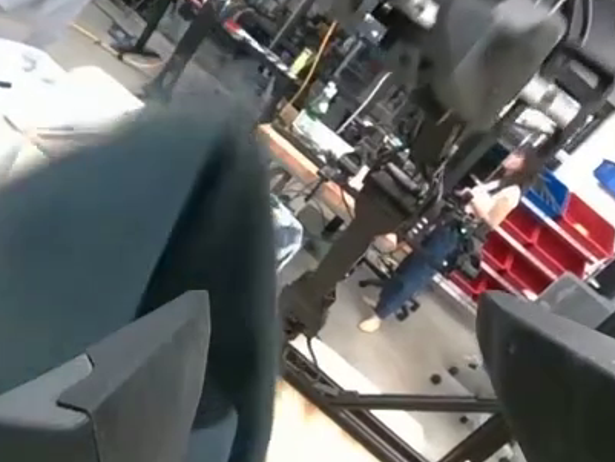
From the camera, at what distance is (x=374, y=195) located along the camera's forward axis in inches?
25.24

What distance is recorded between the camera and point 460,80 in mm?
242

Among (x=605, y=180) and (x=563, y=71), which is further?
(x=605, y=180)

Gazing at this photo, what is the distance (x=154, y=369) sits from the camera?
0.250 ft

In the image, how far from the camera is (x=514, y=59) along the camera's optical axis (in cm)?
22.8

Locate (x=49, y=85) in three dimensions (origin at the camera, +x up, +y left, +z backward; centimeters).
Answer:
(79.3, 140.6, -266.9)

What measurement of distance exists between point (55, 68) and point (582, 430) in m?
3.24

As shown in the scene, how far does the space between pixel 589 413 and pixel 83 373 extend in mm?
72

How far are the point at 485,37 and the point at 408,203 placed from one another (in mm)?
409

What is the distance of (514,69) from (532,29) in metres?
0.02

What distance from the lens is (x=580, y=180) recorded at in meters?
3.84

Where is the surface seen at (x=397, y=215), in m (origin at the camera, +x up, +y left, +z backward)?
(0.019, -0.114, -0.635)

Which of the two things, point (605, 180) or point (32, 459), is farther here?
point (605, 180)

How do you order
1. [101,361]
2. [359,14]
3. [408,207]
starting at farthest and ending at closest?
[408,207] → [359,14] → [101,361]

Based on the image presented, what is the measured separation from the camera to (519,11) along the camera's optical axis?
22.3 centimetres

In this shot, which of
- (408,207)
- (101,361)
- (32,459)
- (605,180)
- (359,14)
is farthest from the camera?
(605,180)

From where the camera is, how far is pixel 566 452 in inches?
3.05

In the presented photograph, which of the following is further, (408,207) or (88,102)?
(88,102)

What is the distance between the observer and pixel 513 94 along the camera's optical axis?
0.24 m

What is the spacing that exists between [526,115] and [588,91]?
0.109 ft

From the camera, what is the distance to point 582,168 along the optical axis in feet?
12.58

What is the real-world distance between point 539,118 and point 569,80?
0.02 meters

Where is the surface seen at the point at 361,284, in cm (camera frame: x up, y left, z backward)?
(-41.7, -41.3, -387.5)
